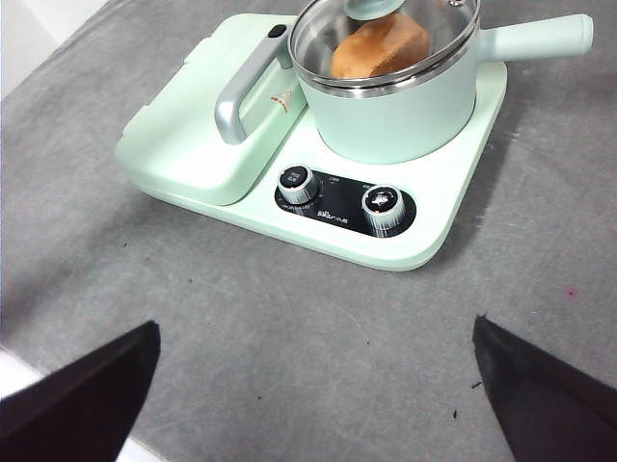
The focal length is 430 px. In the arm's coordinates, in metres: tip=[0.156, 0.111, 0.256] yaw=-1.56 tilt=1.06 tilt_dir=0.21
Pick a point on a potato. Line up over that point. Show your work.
Potato: at (381, 45)
Spot straight below the gripper: below the picture
Offset right in the picture ≈ 0.023 m
Offset up in the picture ≈ 0.286 m
Picture right, in the arm's axes = (cos(yaw), sin(yaw)) = (cos(-1.56), sin(-1.56)) = (0.011, -1.000)
Picture up, in the arm's axes = (-sin(yaw), cos(yaw)) = (1.000, 0.011)
Move = offset right × picture right + offset up × picture up = 0.023 × (0.011, -1.000) + 0.286 × (1.000, 0.011) = (0.286, -0.020) m
New position = tip + move = (0.156, 0.111) + (0.286, -0.020) = (0.442, 0.091) m
Distance to move = √(0.286² + (-0.020)²) = 0.287 m
Already lined up (within 0.02 m)? 0.287 ≥ 0.02, so no
